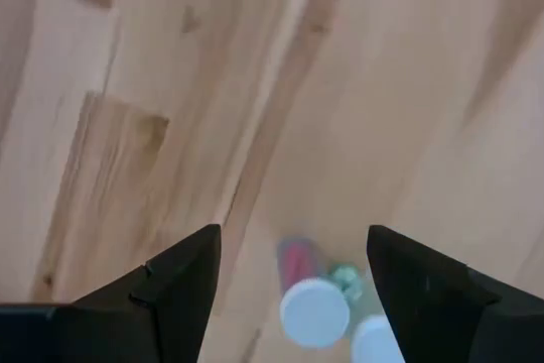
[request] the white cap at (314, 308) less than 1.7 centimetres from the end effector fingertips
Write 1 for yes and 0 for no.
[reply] 0
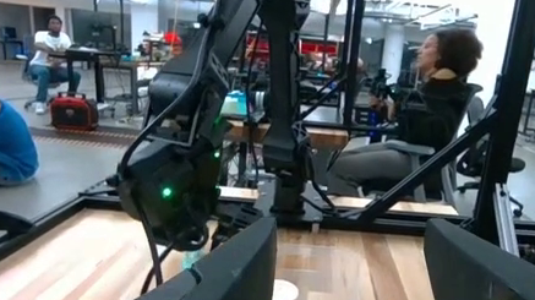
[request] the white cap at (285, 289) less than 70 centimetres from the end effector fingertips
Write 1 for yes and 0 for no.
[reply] 1
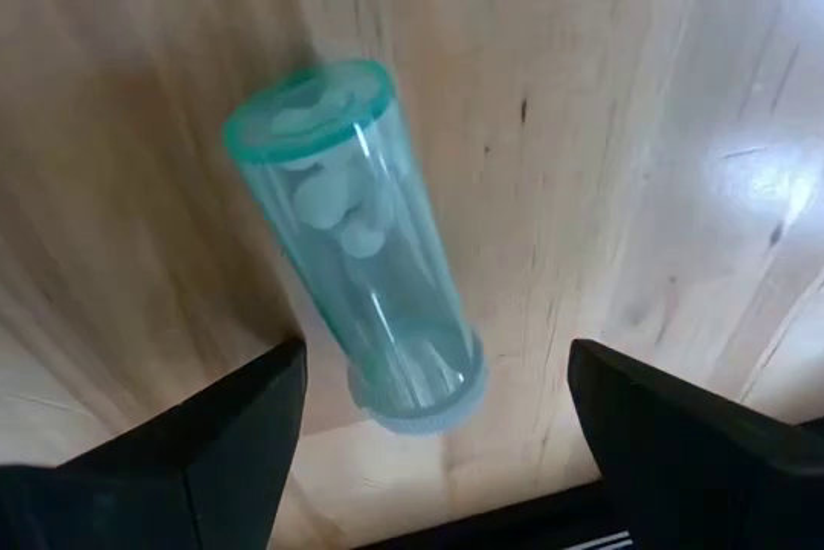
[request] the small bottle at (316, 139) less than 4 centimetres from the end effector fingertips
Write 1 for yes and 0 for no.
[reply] 0
